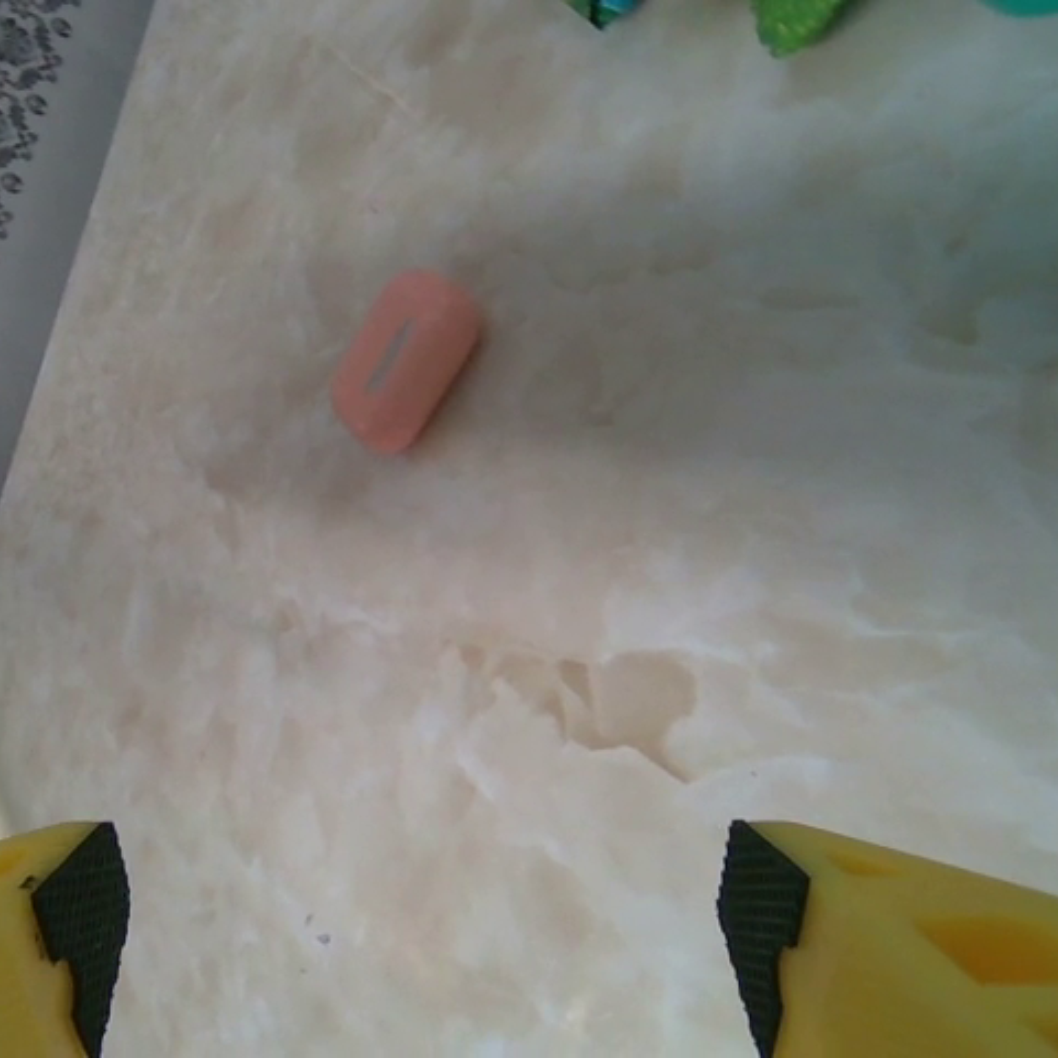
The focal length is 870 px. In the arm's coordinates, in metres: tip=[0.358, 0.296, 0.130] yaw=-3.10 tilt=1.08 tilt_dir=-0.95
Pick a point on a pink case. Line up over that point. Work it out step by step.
Pink case: pixel (406, 360)
Going straight down, the gripper lands at: (851, 870)
Error right in the image ≈ -0.099 m
Error up in the image ≈ 0.151 m
Image right, in the arm's axes = (cos(yaw), sin(yaw)) = (cos(-3.10), sin(-3.10)) = (-0.999, -0.042)
Image up, in the arm's axes = (-sin(yaw), cos(yaw)) = (0.042, -0.999)
Move = error right × image right + error up × image up = -0.099 × (-0.999, -0.042) + 0.151 × (0.042, -0.999) = (0.105, -0.147) m
Goal = tip + move = (0.358, 0.296) + (0.105, -0.147) = (0.463, 0.149) m
Distance to move = √(0.105² + (-0.147)²) = 0.181 m
Already lined up (within 0.02 m)? 0.181 ≥ 0.02, so no
